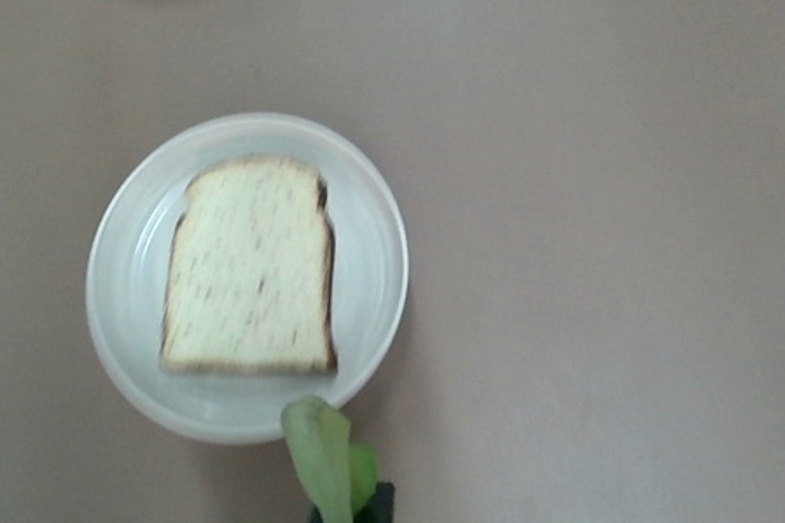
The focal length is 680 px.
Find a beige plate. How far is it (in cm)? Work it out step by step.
Pixel: (373, 303)
Endpoints: (246, 114), (246, 443)
Apparent size = 443 - 114 = 329 px
Real size ~ 20.2 cm
Depth = focal length * real size / apparent size = 680 * 20.2 / 329 = 41.8 cm
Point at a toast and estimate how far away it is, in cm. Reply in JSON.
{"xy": [254, 292], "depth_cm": 41.1}
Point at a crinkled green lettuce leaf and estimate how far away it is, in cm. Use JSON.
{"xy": [322, 473], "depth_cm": 15.2}
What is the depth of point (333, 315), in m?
0.413
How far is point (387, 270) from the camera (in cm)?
40.7
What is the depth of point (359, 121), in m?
0.445
